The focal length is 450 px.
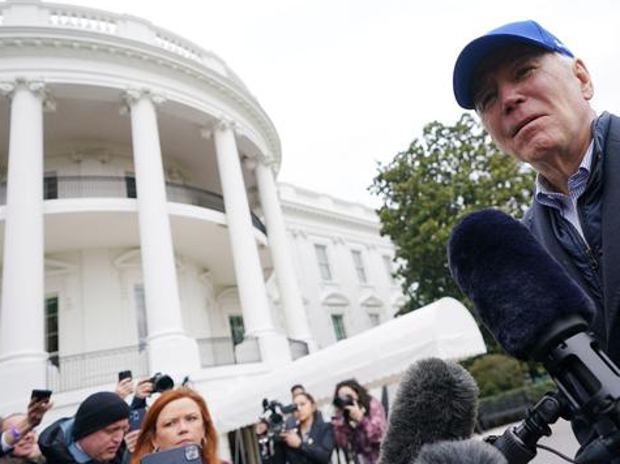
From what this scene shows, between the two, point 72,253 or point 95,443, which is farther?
point 72,253

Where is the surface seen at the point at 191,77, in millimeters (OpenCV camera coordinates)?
(-3949, -5124, 14633)

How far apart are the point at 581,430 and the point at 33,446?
3.30m

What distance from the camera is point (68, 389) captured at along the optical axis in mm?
11206

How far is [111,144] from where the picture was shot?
15702 millimetres

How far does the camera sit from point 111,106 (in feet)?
46.3

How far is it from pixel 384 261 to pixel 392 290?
7.32ft

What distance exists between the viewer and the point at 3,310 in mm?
9776

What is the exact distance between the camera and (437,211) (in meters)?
17.2

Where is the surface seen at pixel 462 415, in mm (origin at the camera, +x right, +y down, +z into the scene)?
(347, 419, 1031)

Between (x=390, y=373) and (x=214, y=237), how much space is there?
8928 millimetres

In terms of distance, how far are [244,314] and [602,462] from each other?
503 inches

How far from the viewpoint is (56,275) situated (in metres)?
13.7

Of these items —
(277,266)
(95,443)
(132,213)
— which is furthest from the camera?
(277,266)

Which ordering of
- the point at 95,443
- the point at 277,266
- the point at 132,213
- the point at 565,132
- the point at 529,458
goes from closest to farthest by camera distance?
the point at 529,458, the point at 565,132, the point at 95,443, the point at 132,213, the point at 277,266

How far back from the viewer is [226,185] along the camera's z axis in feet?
47.2

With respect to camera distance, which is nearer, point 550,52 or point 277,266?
point 550,52

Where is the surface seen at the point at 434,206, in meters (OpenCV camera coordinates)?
(4.64, -0.96, 16.97)

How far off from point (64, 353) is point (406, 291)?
1299 cm

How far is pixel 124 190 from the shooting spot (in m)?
14.7

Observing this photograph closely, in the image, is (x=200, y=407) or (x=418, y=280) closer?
(x=200, y=407)

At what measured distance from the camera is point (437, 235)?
16452 millimetres

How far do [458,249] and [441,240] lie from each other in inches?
627
